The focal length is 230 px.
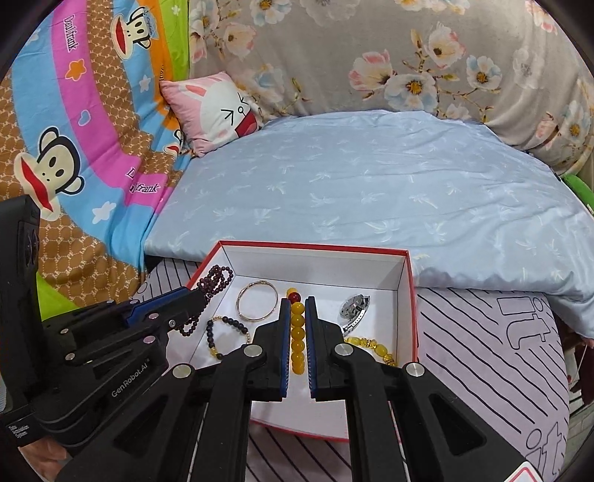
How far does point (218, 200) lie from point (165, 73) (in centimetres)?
66.0

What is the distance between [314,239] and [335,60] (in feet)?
2.636

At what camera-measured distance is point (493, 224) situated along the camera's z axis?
27.0 centimetres

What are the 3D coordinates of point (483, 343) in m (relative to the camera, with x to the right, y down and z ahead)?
(0.207, 0.104, 0.178)

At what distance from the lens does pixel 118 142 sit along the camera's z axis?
0.436 metres

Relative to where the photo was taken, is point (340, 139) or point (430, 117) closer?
point (340, 139)

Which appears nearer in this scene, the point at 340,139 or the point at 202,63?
the point at 340,139

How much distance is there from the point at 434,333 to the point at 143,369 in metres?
0.256

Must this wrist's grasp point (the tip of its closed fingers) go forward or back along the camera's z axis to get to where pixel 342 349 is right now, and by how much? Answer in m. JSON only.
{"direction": "back", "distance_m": 0.058}

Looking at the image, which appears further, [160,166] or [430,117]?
[430,117]

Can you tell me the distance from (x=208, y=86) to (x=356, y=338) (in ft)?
3.069

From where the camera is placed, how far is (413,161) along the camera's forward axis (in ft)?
1.523

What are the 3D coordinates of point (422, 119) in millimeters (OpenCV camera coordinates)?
(480, -503, 691)

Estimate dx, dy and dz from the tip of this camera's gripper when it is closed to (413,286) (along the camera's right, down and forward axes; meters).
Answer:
(0.104, -0.003, 0.061)

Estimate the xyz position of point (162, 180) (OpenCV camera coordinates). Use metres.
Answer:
(-0.338, -0.172, 0.481)

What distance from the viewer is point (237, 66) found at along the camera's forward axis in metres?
0.740

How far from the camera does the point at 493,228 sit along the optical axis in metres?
0.264

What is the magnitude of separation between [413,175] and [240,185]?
0.360 m

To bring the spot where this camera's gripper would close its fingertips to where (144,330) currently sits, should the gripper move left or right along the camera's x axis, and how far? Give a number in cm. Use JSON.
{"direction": "left", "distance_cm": 8.4}

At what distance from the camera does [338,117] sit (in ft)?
2.616

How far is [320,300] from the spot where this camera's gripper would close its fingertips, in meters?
0.149

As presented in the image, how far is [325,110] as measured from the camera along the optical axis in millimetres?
854

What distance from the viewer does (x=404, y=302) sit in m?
0.207

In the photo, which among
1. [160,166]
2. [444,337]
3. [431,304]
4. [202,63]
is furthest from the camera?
[202,63]

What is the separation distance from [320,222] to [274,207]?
92 mm

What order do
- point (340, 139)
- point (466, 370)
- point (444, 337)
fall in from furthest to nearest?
point (340, 139) > point (444, 337) > point (466, 370)

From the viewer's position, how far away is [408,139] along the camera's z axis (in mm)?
593
